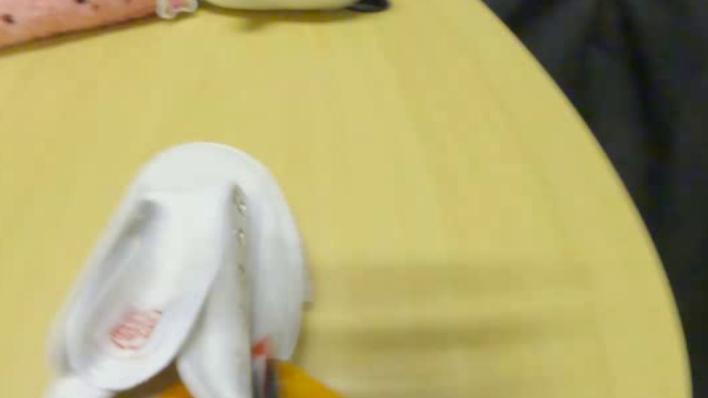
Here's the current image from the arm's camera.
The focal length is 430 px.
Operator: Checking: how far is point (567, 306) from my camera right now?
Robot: approximately 7.7in
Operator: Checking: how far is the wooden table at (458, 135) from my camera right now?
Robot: approximately 11.4in
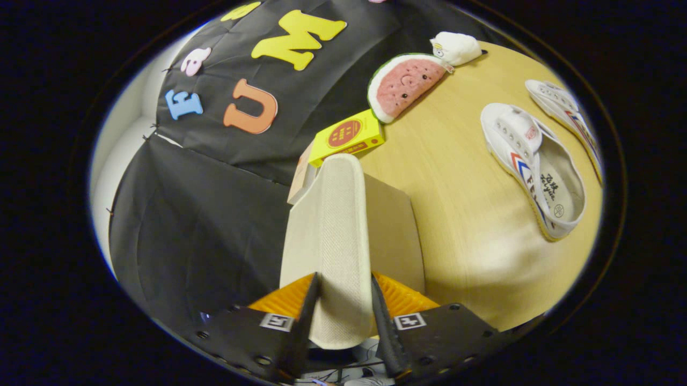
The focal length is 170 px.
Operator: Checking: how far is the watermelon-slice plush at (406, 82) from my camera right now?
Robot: approximately 13.6in
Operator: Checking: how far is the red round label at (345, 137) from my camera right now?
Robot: approximately 21.1in
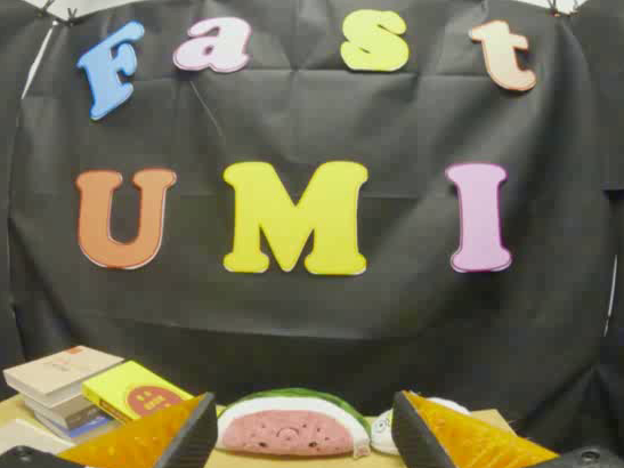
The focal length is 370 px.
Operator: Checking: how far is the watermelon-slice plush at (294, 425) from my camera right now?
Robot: approximately 22.2in
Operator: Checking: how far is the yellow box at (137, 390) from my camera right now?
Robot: approximately 24.9in
